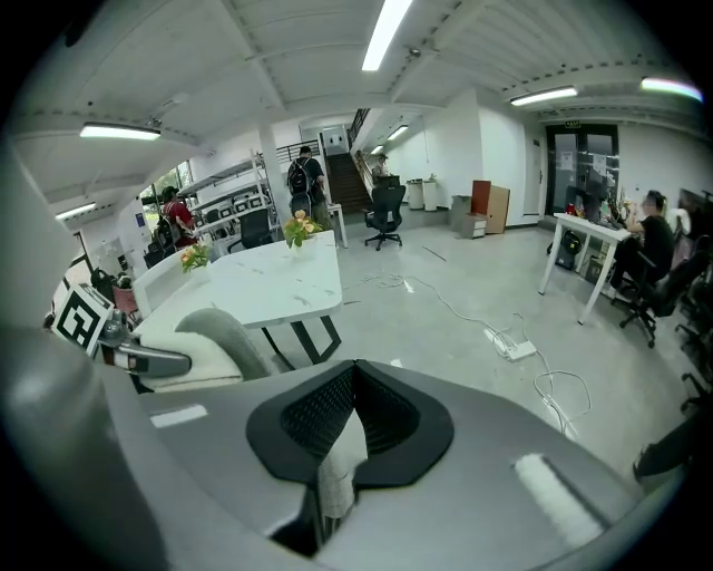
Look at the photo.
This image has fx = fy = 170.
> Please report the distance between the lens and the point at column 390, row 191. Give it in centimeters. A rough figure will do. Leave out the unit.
214
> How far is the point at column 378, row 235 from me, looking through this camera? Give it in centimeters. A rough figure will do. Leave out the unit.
292
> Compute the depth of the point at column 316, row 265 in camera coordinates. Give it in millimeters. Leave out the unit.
469
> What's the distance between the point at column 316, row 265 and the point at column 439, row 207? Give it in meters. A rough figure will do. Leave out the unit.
4.37
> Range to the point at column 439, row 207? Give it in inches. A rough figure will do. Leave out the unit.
151
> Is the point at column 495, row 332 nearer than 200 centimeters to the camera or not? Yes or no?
yes
